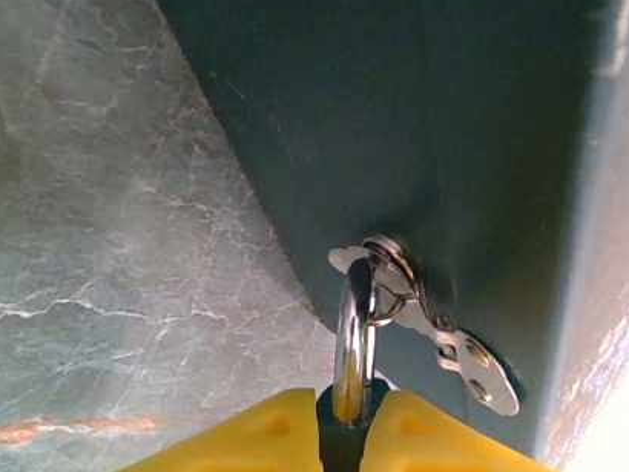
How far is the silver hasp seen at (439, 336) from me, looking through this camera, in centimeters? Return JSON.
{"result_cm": 10.4}
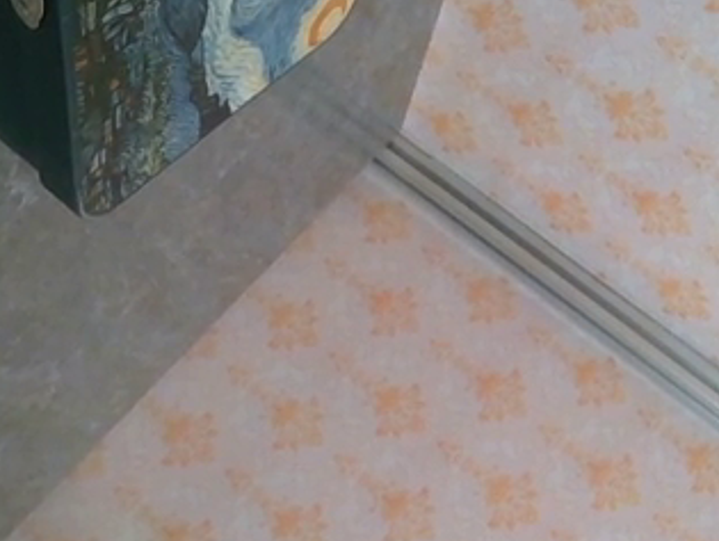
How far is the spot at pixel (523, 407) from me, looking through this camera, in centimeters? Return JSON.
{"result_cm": 81.8}
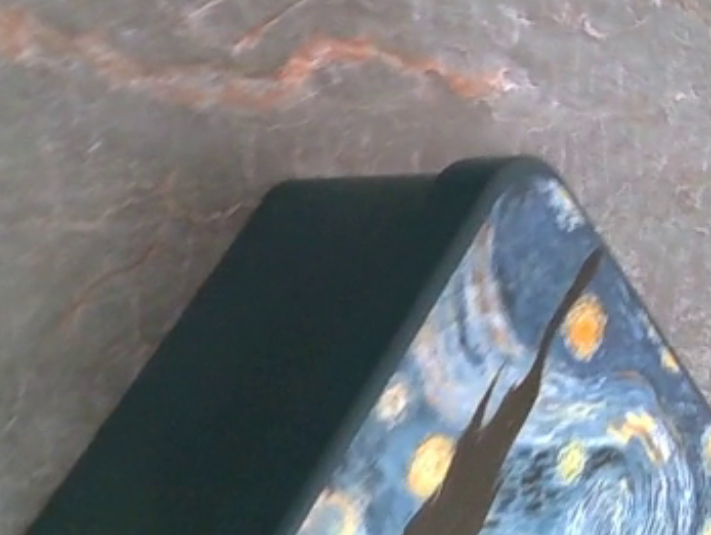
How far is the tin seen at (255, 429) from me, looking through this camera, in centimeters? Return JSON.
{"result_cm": 14.2}
